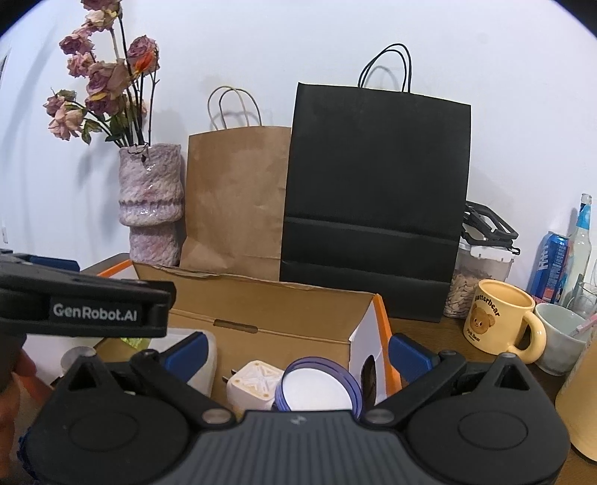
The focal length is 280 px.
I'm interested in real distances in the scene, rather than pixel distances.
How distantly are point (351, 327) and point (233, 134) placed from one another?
14.26 inches

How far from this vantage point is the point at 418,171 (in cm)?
33.2

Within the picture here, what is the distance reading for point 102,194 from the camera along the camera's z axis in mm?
586

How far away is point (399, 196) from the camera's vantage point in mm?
349

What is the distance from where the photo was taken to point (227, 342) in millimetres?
311

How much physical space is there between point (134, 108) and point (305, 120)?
341 mm

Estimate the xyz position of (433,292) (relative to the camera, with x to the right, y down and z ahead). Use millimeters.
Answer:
(196, 33, 375)

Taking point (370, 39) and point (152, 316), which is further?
point (370, 39)

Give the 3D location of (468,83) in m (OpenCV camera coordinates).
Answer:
(0.308, -0.340, 0.350)

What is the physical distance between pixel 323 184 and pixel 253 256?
16.9 centimetres

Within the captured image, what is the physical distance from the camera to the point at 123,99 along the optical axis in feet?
1.077

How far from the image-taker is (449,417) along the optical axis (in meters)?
0.051

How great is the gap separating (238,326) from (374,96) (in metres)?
0.359

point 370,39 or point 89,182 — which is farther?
point 89,182

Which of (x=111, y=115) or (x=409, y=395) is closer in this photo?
(x=409, y=395)

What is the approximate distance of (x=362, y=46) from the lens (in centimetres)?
37.0

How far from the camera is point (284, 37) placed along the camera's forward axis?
387mm
